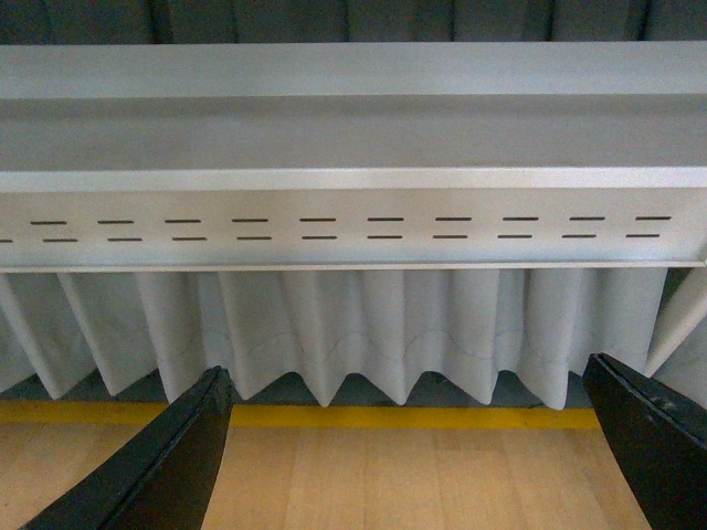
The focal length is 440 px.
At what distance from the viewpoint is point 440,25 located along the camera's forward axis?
59.4cm

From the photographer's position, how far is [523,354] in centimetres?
77.4

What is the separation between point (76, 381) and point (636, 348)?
98.2 centimetres

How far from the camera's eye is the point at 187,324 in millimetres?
759

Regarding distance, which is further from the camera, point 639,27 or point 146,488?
point 639,27

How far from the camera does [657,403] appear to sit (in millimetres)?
78

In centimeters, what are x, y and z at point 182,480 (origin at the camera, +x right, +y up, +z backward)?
(-3.0, -3.7, -7.8)

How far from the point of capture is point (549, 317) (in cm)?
71.5

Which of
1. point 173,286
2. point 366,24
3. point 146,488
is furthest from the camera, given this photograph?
point 173,286

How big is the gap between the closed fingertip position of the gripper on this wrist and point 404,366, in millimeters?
667

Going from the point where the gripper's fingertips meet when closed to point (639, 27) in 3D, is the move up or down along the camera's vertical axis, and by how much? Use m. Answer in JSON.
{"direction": "up", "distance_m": 0.348}

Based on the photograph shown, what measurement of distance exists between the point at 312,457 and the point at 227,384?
0.692 metres

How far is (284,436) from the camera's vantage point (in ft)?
2.445

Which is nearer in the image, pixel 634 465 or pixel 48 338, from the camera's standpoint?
pixel 634 465

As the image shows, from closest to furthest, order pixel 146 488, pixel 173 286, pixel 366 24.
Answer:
pixel 146 488, pixel 366 24, pixel 173 286

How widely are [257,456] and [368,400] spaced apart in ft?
0.703

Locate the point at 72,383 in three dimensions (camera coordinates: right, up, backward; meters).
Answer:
(-0.514, -0.207, -0.796)

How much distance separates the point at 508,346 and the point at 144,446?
0.791m

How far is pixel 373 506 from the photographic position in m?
0.656

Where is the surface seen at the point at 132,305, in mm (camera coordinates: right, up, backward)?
(-389, -61, -768)

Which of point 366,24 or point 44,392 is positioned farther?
point 44,392

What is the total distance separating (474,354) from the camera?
73.7cm

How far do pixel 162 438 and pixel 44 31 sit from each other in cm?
74.8

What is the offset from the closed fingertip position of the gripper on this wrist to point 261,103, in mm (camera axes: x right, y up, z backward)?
(-120, 224, -429)

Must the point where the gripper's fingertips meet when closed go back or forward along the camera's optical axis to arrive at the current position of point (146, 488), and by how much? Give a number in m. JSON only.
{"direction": "back", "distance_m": 0.033}

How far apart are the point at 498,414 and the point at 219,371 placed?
0.784m

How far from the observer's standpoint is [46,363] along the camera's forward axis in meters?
0.756
